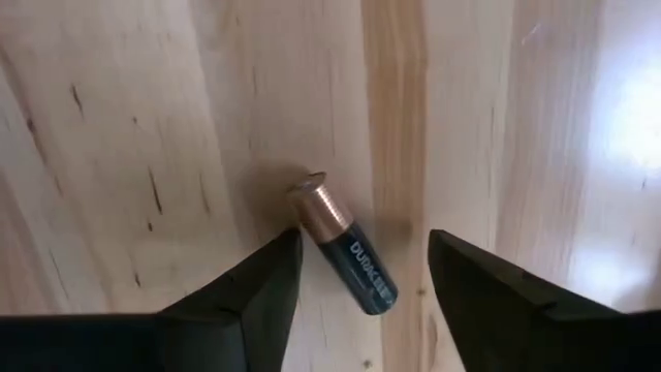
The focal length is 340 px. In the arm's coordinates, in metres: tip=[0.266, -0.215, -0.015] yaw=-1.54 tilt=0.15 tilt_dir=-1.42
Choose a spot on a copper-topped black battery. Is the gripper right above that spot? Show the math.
Copper-topped black battery: at (343, 248)
Spot straight below the gripper: (368, 244)
Gap right in the picture: about -0.011 m
Gap up in the picture: about 0.008 m
Picture right, in the arm's axes = (cos(yaw), sin(yaw)) = (cos(-1.54), sin(-1.54)) = (0.031, -1.000)
Picture up, in the arm's axes = (-sin(yaw), cos(yaw)) = (1.000, 0.031)
Move = gap right * picture right + gap up * picture up = -0.011 * (0.031, -1.000) + 0.008 * (1.000, 0.031) = (0.008, 0.011) m
Goal = tip + move = (0.266, -0.215) + (0.008, 0.011) = (0.274, -0.204) m
Length of the move = sqrt(0.008^2 + 0.011^2) = 0.014 m
Lined up (within 0.02 m)? 0.014 < 0.02, so yes
